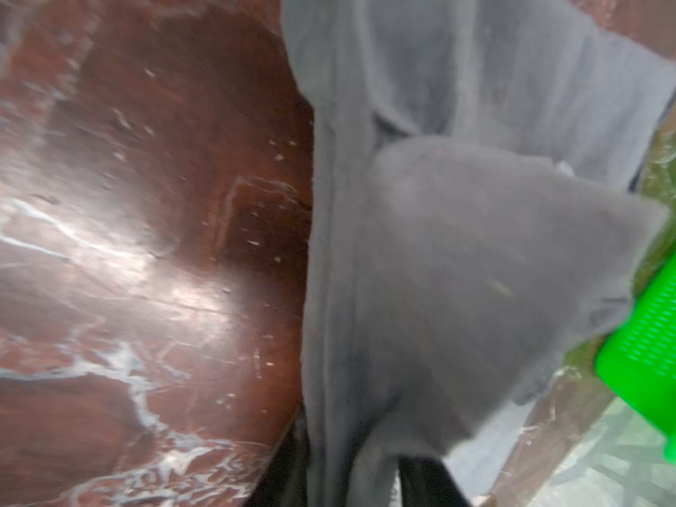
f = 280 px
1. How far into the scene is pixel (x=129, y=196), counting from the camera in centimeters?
10
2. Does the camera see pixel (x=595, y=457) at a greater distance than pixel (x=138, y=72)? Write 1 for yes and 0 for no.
1
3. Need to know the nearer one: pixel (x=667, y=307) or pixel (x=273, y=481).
pixel (x=273, y=481)
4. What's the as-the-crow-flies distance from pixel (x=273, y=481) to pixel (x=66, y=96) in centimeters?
12
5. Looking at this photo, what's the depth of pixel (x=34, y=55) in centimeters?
8
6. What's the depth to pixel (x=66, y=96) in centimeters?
9
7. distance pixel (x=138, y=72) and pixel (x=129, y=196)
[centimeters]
4
